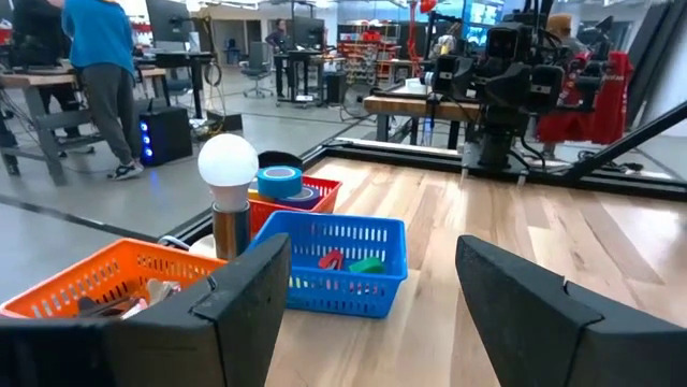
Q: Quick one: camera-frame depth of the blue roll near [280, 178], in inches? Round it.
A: ~18 inches
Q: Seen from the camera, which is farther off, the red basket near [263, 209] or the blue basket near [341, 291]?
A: the red basket
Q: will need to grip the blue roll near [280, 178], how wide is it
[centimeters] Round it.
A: ~6 centimeters
